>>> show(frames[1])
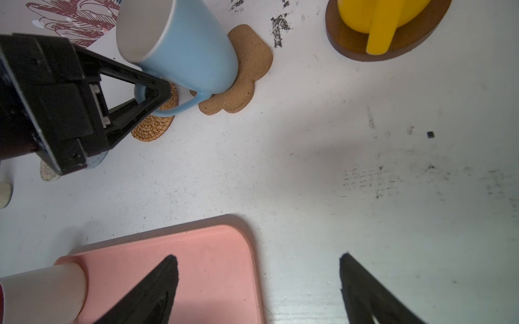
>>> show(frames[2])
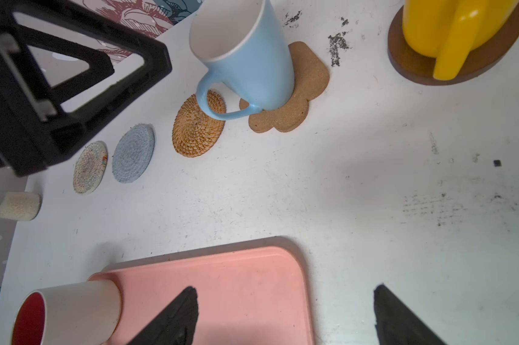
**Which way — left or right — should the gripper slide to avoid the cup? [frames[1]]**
left

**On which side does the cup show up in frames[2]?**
left

